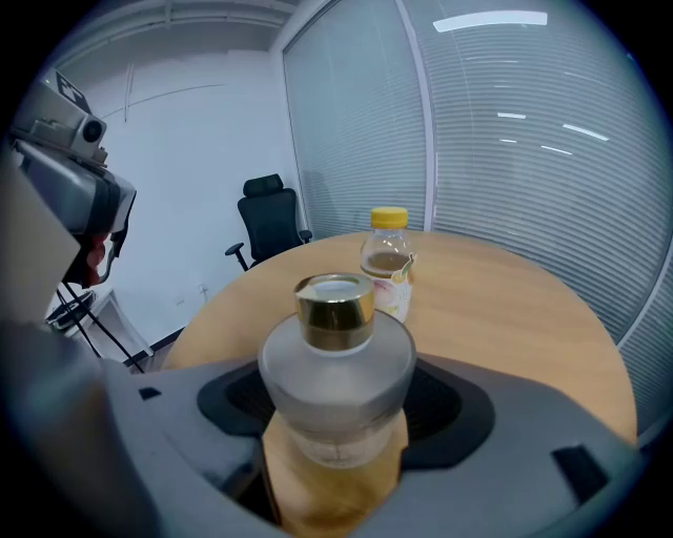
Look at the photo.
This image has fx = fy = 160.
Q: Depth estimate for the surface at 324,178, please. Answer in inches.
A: About 41.1 in
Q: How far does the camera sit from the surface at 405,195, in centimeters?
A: About 69.7 cm
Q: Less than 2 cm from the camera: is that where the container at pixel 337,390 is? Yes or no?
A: No
